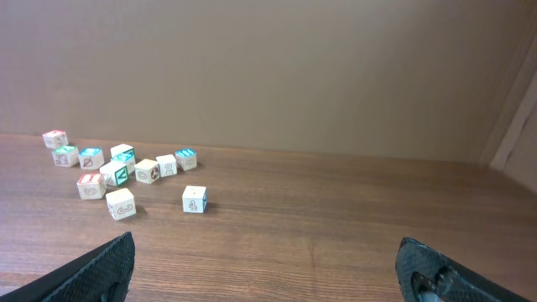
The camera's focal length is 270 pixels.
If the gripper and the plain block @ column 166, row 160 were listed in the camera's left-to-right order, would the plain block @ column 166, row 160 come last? No.
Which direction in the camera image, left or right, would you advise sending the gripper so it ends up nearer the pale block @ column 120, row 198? Left.
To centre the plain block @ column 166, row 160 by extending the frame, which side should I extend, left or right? Left.
